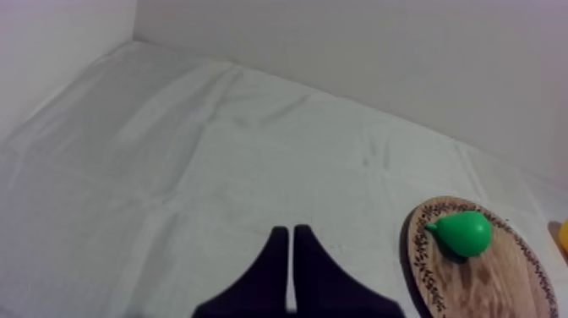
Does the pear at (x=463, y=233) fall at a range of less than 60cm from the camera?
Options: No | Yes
Yes
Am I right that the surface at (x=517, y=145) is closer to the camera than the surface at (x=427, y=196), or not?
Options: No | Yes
No
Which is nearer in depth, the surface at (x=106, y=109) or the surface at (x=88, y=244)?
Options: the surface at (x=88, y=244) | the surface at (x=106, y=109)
the surface at (x=88, y=244)
